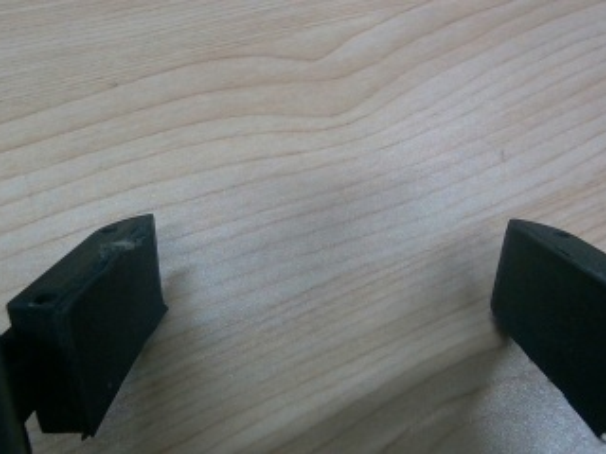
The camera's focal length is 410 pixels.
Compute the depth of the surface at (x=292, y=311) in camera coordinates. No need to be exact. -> It's roughly 10 centimeters from the lens.
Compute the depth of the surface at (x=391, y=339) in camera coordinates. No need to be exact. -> It's roughly 10 centimeters from the lens.
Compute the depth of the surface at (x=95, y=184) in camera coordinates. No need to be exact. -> It's roughly 11 centimeters from the lens.
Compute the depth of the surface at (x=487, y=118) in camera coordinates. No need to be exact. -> It's roughly 13 centimeters from the lens.
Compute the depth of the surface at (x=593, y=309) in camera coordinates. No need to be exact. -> It's roughly 7 centimeters from the lens.
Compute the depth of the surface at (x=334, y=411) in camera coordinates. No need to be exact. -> It's roughly 9 centimeters from the lens.
